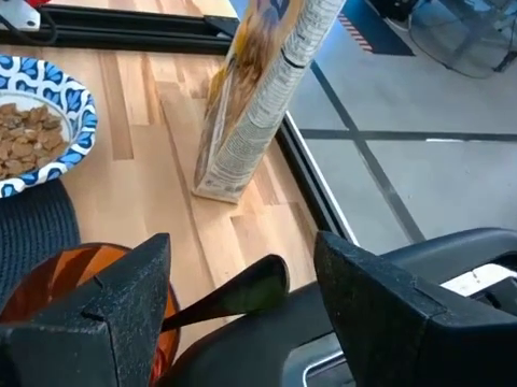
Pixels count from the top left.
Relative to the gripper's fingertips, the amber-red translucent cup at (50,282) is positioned 100 mm to the left, 57 mm down and 63 mm forward.
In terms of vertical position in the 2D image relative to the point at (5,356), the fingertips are further up.
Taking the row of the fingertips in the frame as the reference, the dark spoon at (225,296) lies below it.
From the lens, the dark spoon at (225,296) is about 158 mm away.
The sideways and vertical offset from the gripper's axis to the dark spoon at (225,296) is 6 mm to the left and 44 mm down.
